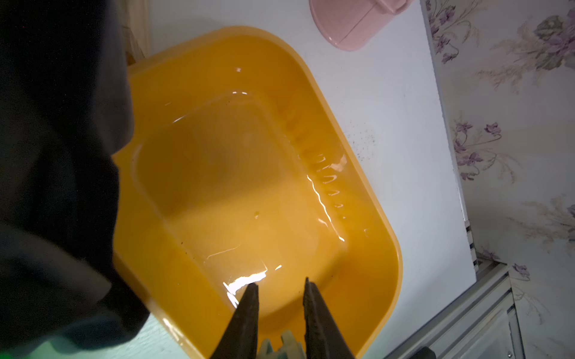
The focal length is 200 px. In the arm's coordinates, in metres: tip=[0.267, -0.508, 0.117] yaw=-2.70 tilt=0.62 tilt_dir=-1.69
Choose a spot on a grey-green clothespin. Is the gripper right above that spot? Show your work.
Grey-green clothespin: at (289, 345)
Going straight down, the gripper lands at: (246, 240)
Offset right in the picture ≈ -0.004 m
Offset up in the picture ≈ -0.011 m
Picture right, in the arm's axes = (cos(yaw), sin(yaw)) = (cos(-2.70), sin(-2.70)) = (-0.904, -0.427)
Picture up, in the arm's axes = (-sin(yaw), cos(yaw)) = (0.427, -0.904)
Move = offset right × picture right + offset up × picture up = -0.004 × (-0.904, -0.427) + (-0.011) × (0.427, -0.904) = (-0.001, 0.012) m
New position = tip + move = (0.267, -0.508) + (-0.001, 0.012) = (0.266, -0.496) m
Distance to move = √((-0.001)² + 0.012²) = 0.012 m
Lined up (within 0.02 m)? 0.012 < 0.02, so yes
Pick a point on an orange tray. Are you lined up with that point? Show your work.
Orange tray: at (366, 198)
Going straight down, the gripper lands at: (246, 240)
Offset right in the picture ≈ 0.092 m
Offset up in the picture ≈ 0.036 m
Picture right, in the arm's axes = (cos(yaw), sin(yaw)) = (cos(-2.70), sin(-2.70)) = (-0.904, -0.427)
Picture up, in the arm's axes = (-sin(yaw), cos(yaw)) = (0.427, -0.904)
Move = offset right × picture right + offset up × picture up = 0.092 × (-0.904, -0.427) + 0.036 × (0.427, -0.904) = (-0.068, -0.072) m
New position = tip + move = (0.267, -0.508) + (-0.068, -0.072) = (0.199, -0.580) m
Distance to move = √((-0.068)² + (-0.072)²) = 0.099 m
Lined up (within 0.02 m)? 0.099 ≥ 0.02, so no
